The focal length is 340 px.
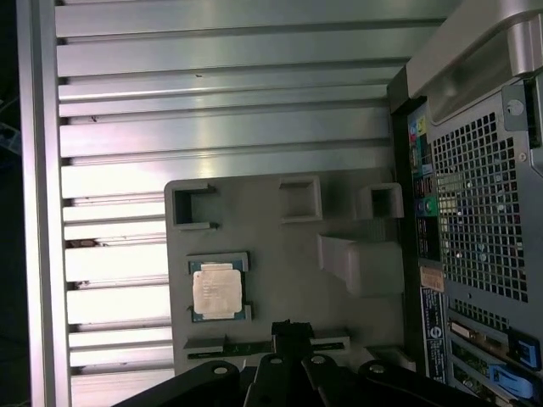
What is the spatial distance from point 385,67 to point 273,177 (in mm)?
158

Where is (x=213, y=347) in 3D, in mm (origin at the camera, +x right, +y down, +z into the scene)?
(-50, 120, 288)

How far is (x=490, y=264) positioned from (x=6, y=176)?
4.482 feet

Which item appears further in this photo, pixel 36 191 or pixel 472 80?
pixel 36 191

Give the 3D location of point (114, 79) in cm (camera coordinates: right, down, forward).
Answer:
(-15.3, -12.5, 32.5)

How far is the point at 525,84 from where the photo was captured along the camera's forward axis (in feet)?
0.572

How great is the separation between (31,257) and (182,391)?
0.299 metres

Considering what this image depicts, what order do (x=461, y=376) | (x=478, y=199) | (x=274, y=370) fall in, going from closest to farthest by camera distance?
(x=274, y=370)
(x=478, y=199)
(x=461, y=376)

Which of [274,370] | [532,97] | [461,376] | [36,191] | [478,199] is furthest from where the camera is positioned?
[36,191]

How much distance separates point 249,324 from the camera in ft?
1.020

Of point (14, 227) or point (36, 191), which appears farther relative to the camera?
point (14, 227)

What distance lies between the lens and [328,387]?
9.5 centimetres

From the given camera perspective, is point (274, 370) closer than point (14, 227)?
Yes

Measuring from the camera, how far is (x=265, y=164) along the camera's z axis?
32.3cm

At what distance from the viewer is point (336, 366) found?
0.108m

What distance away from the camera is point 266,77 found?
0.328 meters

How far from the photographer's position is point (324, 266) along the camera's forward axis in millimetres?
308

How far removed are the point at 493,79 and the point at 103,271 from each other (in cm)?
34.3

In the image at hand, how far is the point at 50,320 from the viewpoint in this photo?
312 millimetres

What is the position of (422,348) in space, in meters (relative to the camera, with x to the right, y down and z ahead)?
(0.138, 0.129, 0.304)

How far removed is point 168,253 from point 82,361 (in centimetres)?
13.2

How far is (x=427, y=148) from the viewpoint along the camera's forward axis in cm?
28.0

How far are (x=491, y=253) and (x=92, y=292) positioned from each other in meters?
0.330
